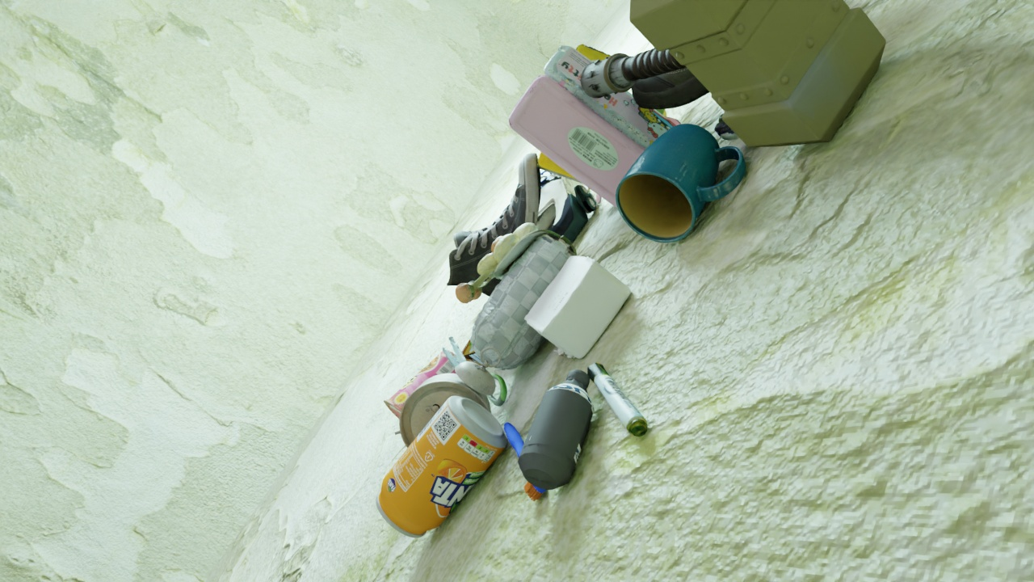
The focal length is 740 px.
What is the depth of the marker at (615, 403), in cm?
60.6
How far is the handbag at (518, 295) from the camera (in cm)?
89.4
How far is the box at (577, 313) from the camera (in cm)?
79.2
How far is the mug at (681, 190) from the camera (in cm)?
72.9
